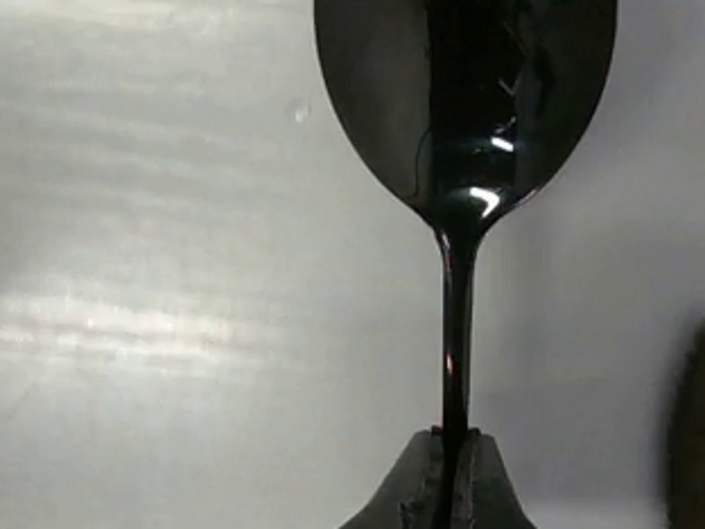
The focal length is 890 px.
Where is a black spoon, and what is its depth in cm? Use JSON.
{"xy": [464, 12], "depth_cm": 11.1}
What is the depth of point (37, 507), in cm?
16.4
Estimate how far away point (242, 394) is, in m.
0.160
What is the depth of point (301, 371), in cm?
15.9
